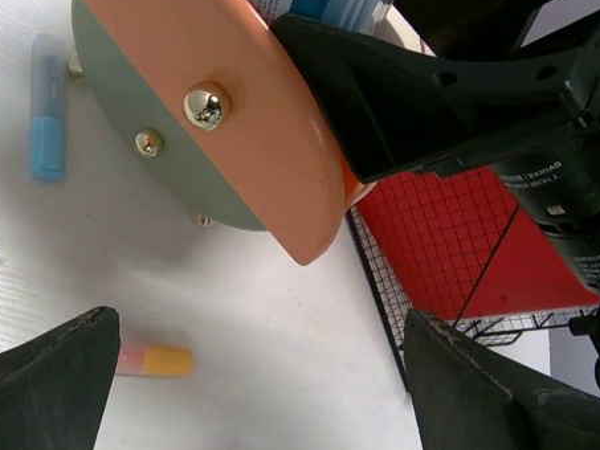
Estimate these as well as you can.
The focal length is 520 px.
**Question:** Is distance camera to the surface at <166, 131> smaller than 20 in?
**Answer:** Yes.

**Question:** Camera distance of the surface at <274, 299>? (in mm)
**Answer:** 515

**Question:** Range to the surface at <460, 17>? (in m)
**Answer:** 0.260

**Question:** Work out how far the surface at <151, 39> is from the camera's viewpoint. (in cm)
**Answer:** 24.8

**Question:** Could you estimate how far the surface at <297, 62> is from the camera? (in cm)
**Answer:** 22.6

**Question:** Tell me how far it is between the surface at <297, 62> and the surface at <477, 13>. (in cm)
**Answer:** 9.4

